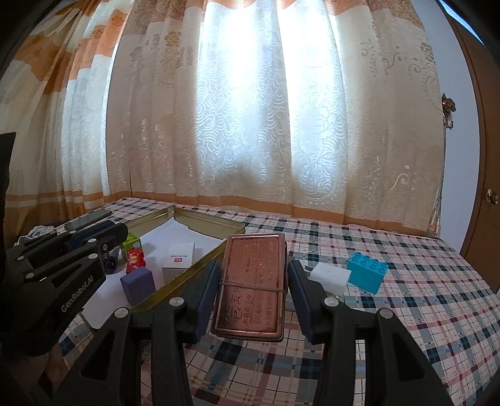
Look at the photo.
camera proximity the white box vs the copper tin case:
copper tin case
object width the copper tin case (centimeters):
4
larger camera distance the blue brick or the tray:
tray
